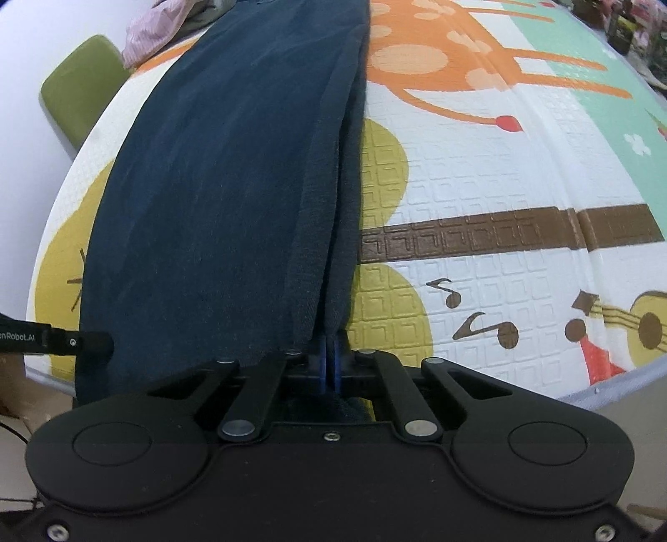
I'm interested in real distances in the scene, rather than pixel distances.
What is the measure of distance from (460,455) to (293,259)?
0.141 metres

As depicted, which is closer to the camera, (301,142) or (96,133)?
(301,142)

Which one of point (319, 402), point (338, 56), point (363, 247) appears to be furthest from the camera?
point (338, 56)

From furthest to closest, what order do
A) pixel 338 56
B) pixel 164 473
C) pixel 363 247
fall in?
pixel 338 56
pixel 363 247
pixel 164 473

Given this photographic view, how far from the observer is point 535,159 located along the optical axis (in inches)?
7.38

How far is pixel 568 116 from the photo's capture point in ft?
0.664

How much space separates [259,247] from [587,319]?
0.696 ft

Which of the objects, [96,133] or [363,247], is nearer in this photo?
[363,247]

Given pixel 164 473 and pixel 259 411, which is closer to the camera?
pixel 164 473

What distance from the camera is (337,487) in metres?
0.043

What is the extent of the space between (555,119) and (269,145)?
252 mm

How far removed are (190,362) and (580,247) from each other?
0.259m

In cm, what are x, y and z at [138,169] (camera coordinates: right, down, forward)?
(-19.2, -9.9, 25.2)

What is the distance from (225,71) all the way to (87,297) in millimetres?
285

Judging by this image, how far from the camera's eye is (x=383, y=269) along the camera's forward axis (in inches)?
7.04

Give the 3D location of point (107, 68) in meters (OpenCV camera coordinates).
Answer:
(-0.948, -0.848, 0.831)

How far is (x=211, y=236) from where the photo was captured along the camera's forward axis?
0.202 metres

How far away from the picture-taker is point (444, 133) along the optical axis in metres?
0.207

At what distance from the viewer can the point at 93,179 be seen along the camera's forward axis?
0.304 metres

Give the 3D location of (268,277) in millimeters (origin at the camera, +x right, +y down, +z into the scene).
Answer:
(-39, 4, 182)

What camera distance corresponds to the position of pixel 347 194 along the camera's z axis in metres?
0.193

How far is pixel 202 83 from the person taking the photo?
29.6 cm

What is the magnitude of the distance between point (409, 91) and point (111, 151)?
37.5 cm
